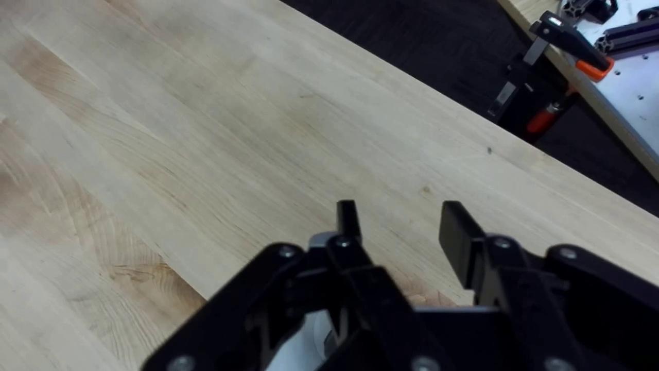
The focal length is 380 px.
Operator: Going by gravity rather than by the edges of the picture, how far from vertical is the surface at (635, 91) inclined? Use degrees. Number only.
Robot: 89
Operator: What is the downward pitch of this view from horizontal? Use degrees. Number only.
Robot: 72
